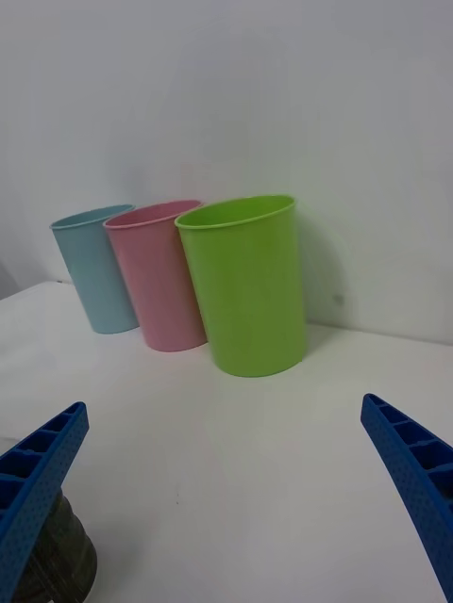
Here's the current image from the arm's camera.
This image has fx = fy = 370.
farther from viewpoint the spot at pixel <269, 510> vs the spot at pixel <243, 180>	spot at pixel <243, 180>
spatial distance the spot at pixel <285, 118> to the spot at pixel <243, 180> (cm)	11.6
the spot at pixel <388, 352> z distance from camera (cm)	51.3
the spot at pixel <314, 51> distance from the spot at pixel <388, 352> (cm)	40.1
camera range to the spot at pixel <314, 51> (cm)	45.0
